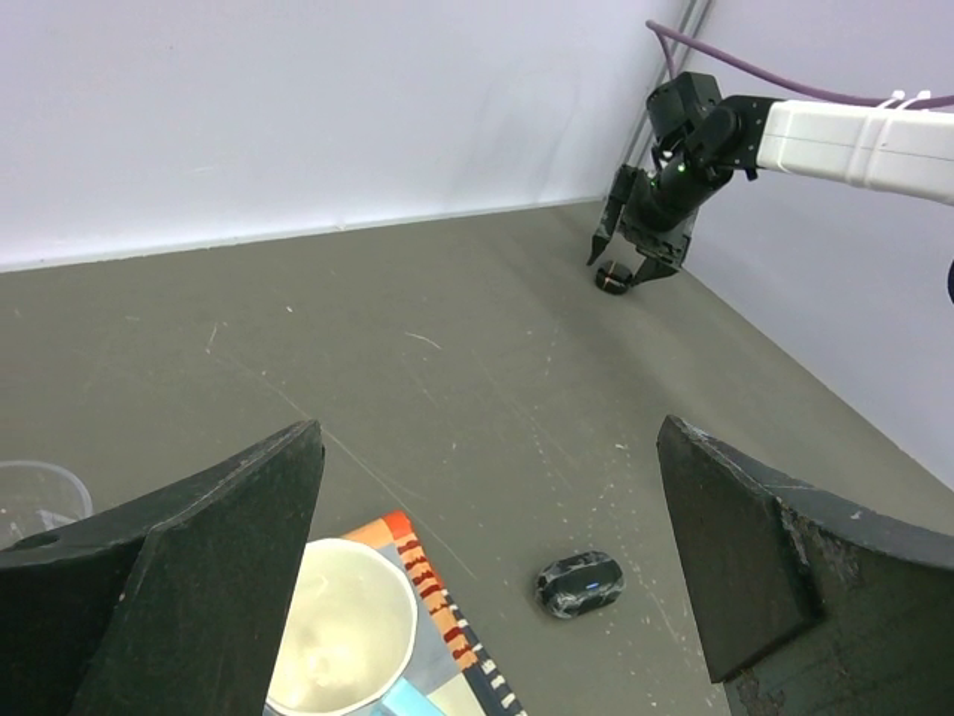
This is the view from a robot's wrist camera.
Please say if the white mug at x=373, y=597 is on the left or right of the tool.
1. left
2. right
1. left
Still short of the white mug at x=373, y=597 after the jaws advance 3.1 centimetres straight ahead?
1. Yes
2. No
2. No
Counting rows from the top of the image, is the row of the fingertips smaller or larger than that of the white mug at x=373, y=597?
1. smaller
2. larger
1. smaller
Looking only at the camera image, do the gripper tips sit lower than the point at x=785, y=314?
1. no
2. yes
2. yes
